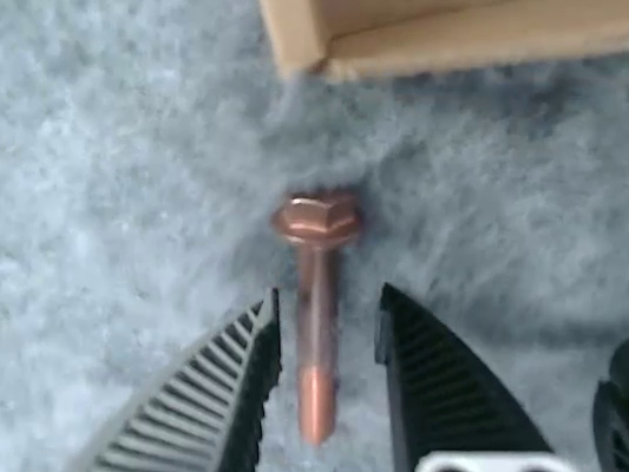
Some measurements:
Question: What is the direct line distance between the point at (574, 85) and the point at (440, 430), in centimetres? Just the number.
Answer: 7.7

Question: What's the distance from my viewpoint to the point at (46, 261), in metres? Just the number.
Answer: 0.127

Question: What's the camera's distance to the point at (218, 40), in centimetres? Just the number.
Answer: 11.0

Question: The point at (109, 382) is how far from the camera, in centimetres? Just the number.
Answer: 14.0

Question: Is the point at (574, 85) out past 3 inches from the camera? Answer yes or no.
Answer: yes

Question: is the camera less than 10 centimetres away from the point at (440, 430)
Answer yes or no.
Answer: yes

